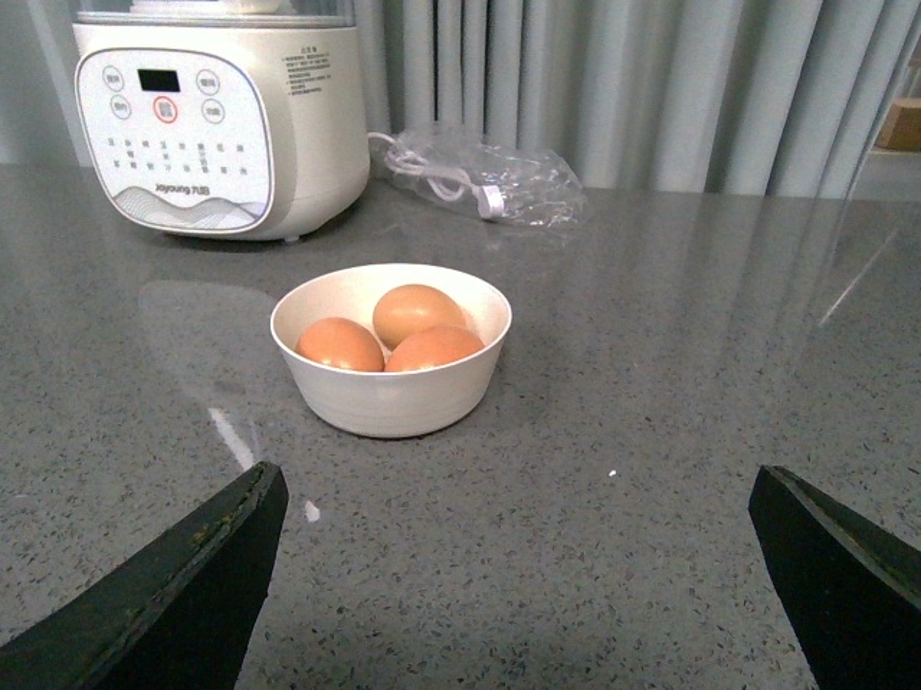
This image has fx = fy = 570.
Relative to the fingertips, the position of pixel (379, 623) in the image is lower.
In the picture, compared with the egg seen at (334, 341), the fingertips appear lower.
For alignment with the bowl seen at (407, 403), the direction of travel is left.
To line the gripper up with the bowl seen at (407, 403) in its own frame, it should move 3.2 cm to the left and 7.5 cm down.
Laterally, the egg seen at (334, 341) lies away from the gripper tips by 6.8 cm to the left.
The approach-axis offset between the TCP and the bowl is 13.0 cm.
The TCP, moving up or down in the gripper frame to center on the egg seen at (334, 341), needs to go 6.0 cm down.
